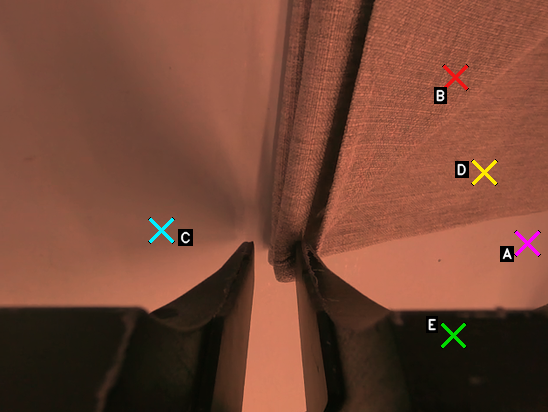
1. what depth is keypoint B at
0.152 metres or so.
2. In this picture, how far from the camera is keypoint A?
0.279 metres, roughly.
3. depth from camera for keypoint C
Estimated at 0.144 metres.
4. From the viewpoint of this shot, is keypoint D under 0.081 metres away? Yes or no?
no
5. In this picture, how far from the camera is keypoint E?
I'd say 0.032 metres.
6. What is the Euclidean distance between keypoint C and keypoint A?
0.292 metres
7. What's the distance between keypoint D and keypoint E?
About 0.201 metres, straight-line.
